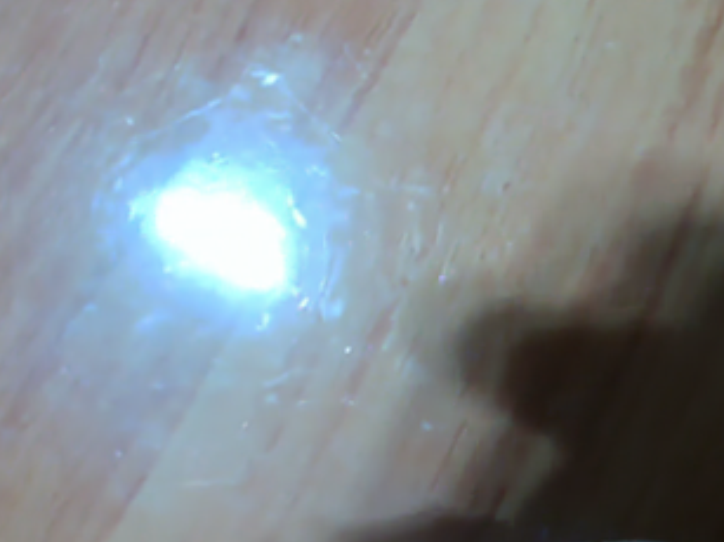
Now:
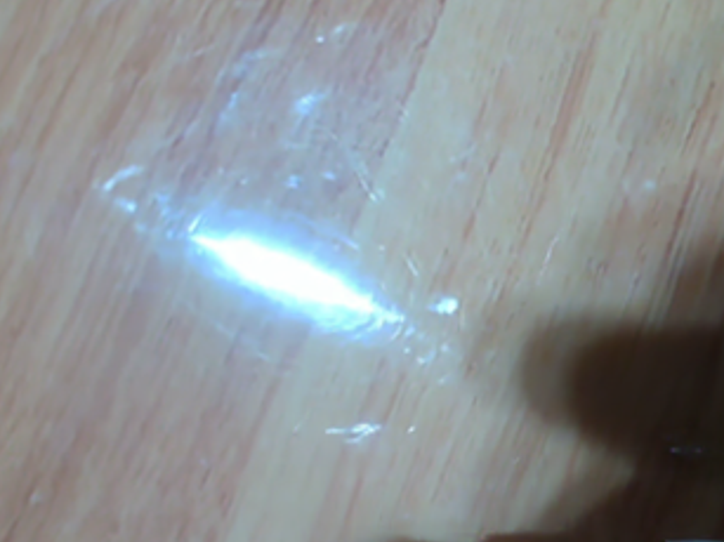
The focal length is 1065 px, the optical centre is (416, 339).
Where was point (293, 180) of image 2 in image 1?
[128, 384]
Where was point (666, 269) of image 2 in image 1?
[434, 498]
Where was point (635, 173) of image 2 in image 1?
[419, 415]
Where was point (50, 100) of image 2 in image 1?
out of view
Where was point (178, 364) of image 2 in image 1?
[6, 529]
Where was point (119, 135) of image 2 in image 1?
out of view
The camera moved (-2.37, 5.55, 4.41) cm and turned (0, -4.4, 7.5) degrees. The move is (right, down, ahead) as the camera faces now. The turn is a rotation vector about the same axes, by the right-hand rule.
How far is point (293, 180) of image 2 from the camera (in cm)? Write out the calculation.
Match in image 1: (128, 384)
Lens distortion: small
With the camera's turn undone = (128, 384) rotated by (0, 4.4, -7.5) degrees = (222, 415)
Disparity in y = 415 - 180 = 235 px
Pixels from centre = 415 - 339 = 76 px
Depth = (focal length × move down - pixels from centre × move ahead) / disparity = (1065 × 5.55 - 76 × 4.41) / 235 = (5910.75 - 335.16) / 235 = 5575.59 / 235 = 23.7 cm
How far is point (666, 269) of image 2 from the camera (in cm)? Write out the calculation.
Match in image 1: (434, 498)
Lens distortion: small
With the camera's turn undone = (434, 498) rotated by (0, 4.4, -7.5) degrees = (537, 490)
Disparity in y = 490 - 269 = 221 px
Pixels from centre = 490 - 339 = 151 px
Depth = (focal length × move down - pixels from centre × move ahead) / disparity = (1065 × 5.55 - 151 × 4.41) / 221 = (5910.75 - 665.91) / 221 = 5244.84 / 221 = 23.7 cm
